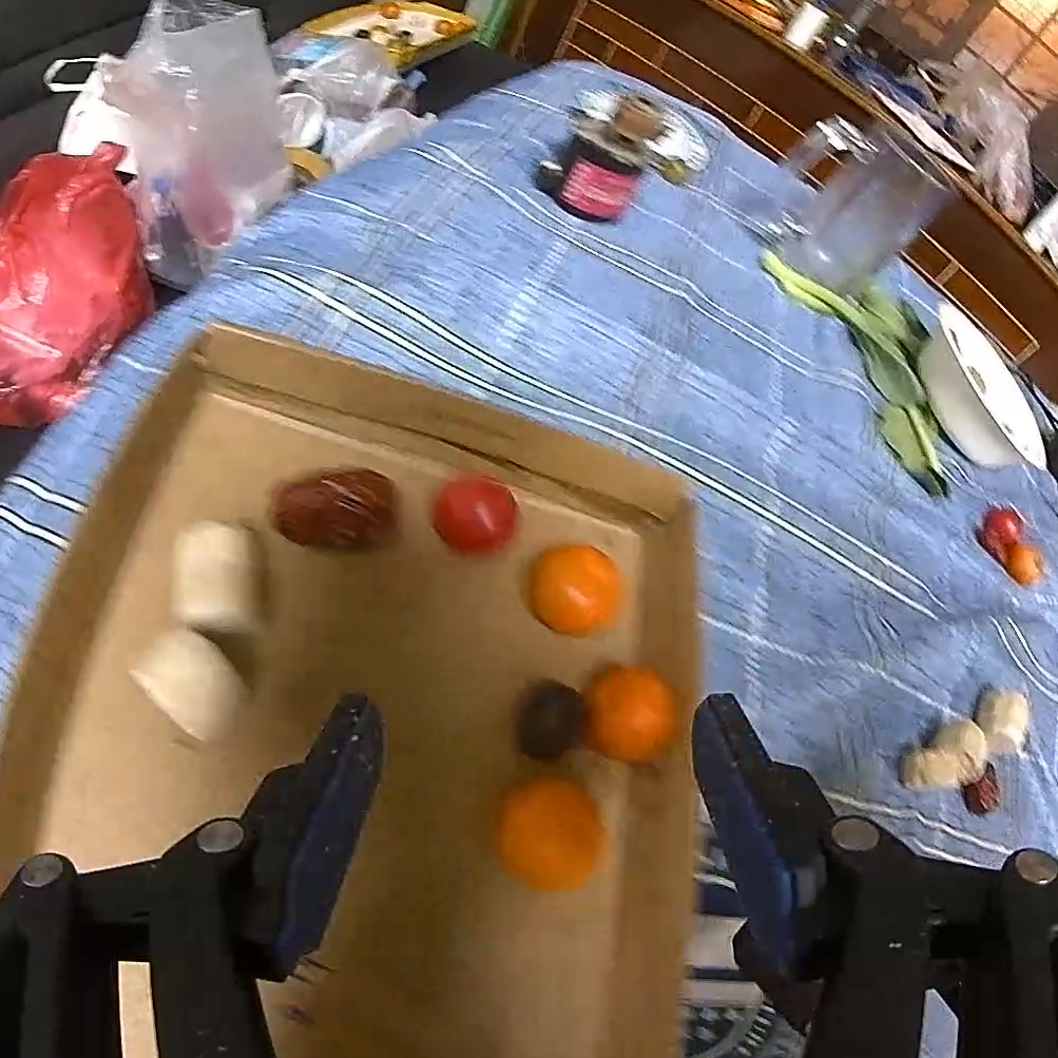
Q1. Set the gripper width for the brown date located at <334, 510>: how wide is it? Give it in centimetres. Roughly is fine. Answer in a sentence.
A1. For the brown date located at <334, 510>, the width is 3 centimetres.

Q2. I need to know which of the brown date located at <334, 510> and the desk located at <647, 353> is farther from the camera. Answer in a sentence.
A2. Of the brown date located at <334, 510> and the desk located at <647, 353>, the one sitting further away is the desk.

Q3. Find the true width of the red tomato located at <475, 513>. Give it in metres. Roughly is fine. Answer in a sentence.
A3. The estimated width of the red tomato located at <475, 513> is 0.03 metres.

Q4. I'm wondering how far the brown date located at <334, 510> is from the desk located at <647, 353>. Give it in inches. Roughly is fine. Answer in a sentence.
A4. Taking depth into account, the desk located at <647, 353> and the brown date located at <334, 510> are 7 inches apart.

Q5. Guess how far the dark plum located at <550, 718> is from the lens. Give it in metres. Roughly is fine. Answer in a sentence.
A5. The dark plum located at <550, 718> sits 0.21 metres from the camera.

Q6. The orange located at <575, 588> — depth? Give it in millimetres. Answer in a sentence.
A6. The camera sees the orange located at <575, 588> at a depth of 229 millimetres.

